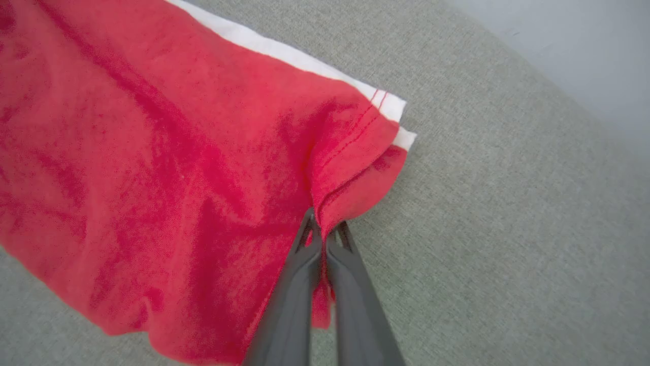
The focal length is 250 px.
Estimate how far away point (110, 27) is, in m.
0.13
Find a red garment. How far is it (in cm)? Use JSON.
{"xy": [179, 141], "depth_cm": 13.1}
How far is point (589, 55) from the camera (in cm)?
21.5
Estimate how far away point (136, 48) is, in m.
0.13
